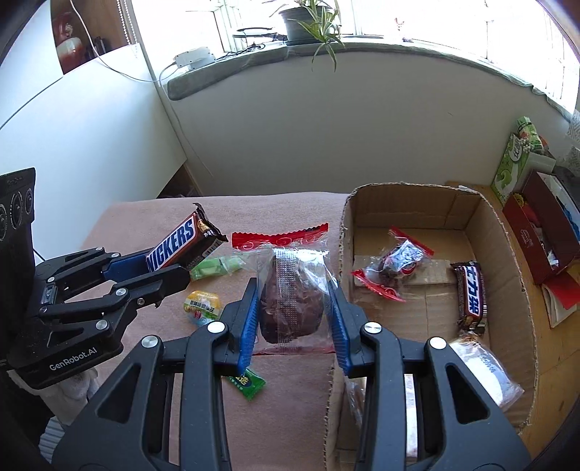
Depth check: which is nearer the camera, the dark pastry at (290, 290) or pixel (413, 308)?
dark pastry at (290, 290)
How far back from pixel (362, 263) is pixel (296, 141) along the optical axis? Answer in millimeters. No need to be exact.
425
is the camera less than 800 millimeters away from pixel (291, 93)
(Y/N)
Y
I need to know which of pixel (261, 418) and pixel (258, 203) is farther from the camera.
pixel (258, 203)
Pixel (378, 325) is how far from the camera? Answer in millimeters. No need to be exact.
76
Please give distance of the dark pastry at (290, 290) from pixel (378, 325). Answer in millimeters. No need to be exact.
41
What is the distance between pixel (296, 141) and pixel (362, 263), measured point to point? Answer in millimeters. No need to be exact.
525
